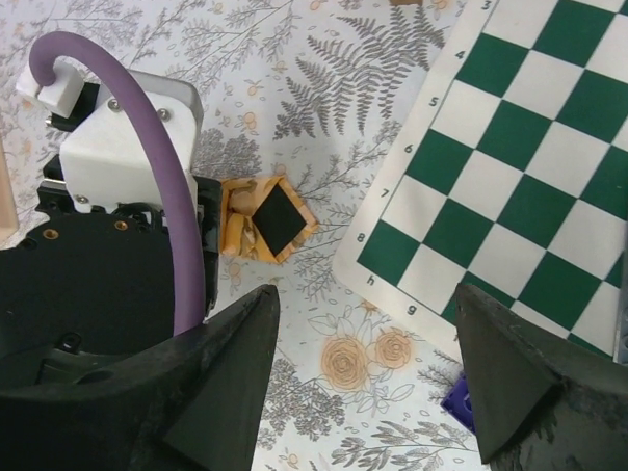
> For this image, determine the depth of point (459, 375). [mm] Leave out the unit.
293
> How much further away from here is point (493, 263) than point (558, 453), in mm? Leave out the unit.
221
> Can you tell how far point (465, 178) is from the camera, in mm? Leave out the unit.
299
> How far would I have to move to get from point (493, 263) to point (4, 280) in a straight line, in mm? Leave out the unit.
254
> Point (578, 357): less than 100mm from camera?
yes
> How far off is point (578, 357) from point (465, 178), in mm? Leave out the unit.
233
